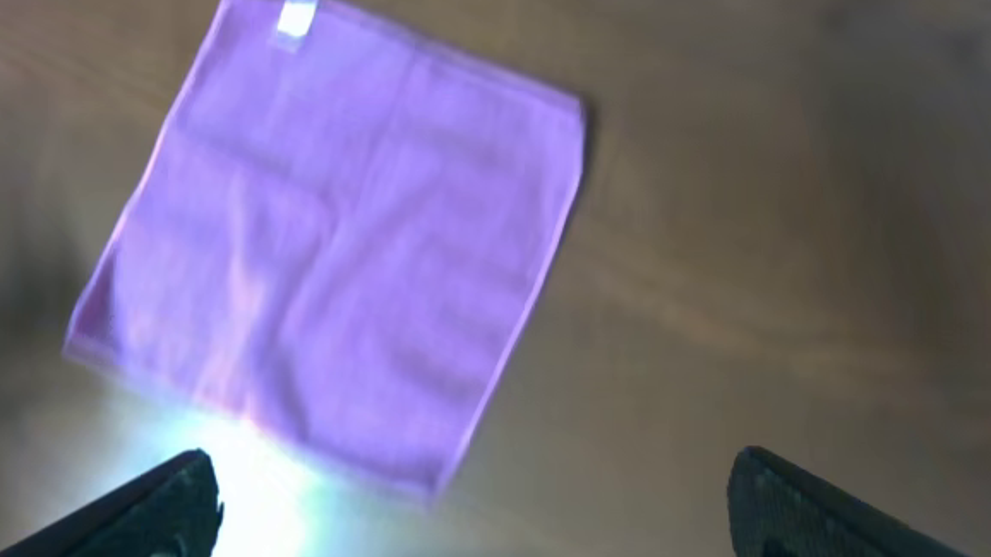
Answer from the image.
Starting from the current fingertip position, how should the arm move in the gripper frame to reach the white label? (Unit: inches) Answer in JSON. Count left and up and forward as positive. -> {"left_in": 4.9, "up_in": 3.6, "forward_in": 15.2}
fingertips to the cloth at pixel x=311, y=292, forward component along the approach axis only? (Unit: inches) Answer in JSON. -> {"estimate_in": 11.3}
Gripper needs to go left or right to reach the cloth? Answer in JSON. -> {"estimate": "left"}
